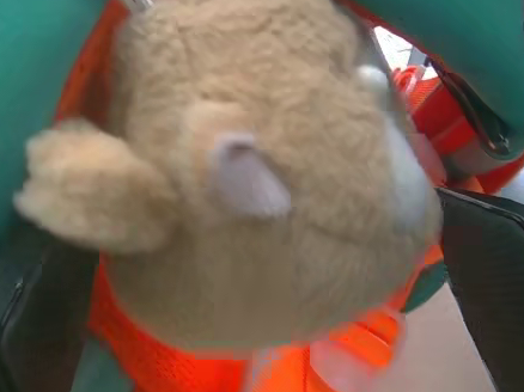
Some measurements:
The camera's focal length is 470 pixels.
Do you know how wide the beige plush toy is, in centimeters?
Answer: 6.4
